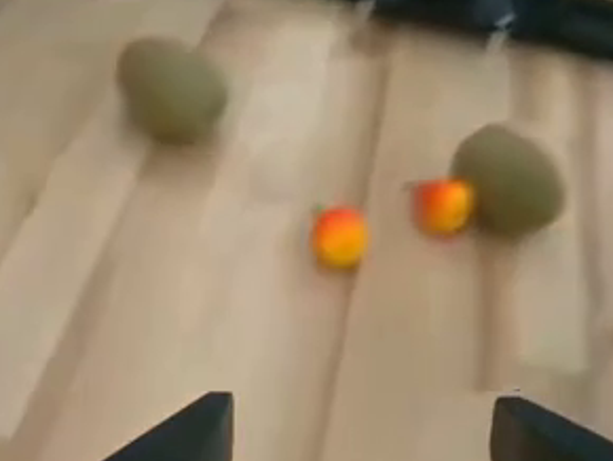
**Question:** What distance is the small yellow-orange round fruit at [339, 227] from the camera at? Reply in plain English.
**Answer:** Roughly 37.9 cm from the viewpoint.

**Question:** The dark round fruit at [174, 87]: how wide? Reply in plain English.
**Answer:** Approximately 6.8 cm.

**Question:** The dark round fruit at [174, 87] is how far from the camera? Reply in plain English.
**Answer:** The depth is 40.5 cm.

**Question:** Determine whether the small yellow-orange round fruit at [339, 227] is narrower than 1.6 cm. (yes/no)
**Answer:** No

